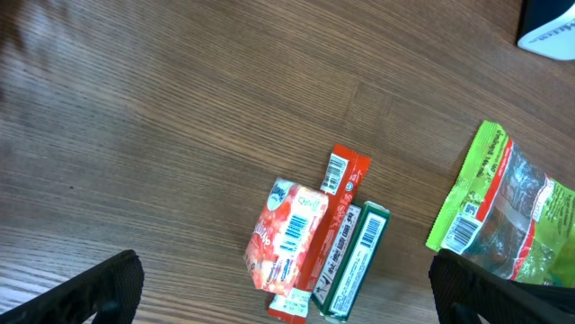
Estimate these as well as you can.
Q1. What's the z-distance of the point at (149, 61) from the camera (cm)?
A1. 21.0

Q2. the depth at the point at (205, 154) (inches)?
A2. 8.8

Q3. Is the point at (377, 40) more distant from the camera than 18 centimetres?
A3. Yes.

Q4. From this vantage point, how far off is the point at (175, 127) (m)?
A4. 0.218

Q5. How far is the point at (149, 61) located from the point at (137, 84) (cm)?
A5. 1.8

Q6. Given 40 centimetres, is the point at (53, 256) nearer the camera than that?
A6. Yes.

